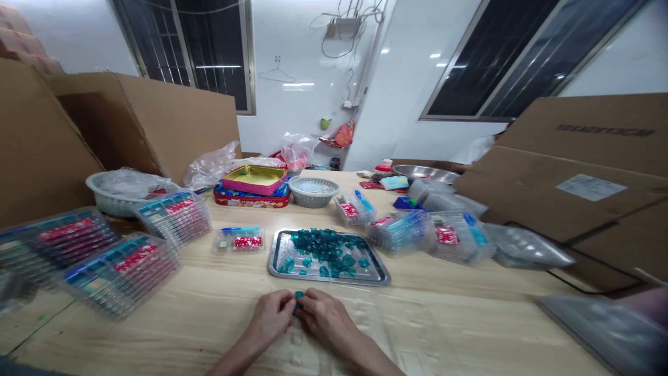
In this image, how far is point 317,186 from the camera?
2.660 feet

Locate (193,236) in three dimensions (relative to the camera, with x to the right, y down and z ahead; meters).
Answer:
(-0.442, 0.213, 0.419)

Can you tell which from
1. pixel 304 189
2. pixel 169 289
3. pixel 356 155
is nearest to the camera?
pixel 169 289

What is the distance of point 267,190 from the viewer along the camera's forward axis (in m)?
0.617

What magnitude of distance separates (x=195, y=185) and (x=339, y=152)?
1901 mm

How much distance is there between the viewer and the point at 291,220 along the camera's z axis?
0.662 meters

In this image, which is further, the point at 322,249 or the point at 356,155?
the point at 356,155

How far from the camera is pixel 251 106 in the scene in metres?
1.642

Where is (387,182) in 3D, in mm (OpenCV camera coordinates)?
(282, -46, 1088)

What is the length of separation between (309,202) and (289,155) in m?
0.403

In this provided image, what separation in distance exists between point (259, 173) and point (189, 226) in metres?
0.524

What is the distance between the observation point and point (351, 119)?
1.810 metres

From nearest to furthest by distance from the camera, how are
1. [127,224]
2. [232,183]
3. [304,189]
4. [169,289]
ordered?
[169,289]
[127,224]
[232,183]
[304,189]

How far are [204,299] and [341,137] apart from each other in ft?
6.249

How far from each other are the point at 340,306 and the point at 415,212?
416mm

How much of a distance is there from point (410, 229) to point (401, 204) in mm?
319

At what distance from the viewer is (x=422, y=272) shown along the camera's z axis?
532 millimetres

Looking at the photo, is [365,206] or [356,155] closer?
[365,206]

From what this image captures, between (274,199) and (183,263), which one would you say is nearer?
(183,263)

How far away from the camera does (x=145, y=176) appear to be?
346 millimetres

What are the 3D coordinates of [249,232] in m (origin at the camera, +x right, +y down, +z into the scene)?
(-0.263, 0.192, 0.472)

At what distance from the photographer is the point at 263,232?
1.607ft

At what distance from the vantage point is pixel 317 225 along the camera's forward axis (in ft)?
2.180
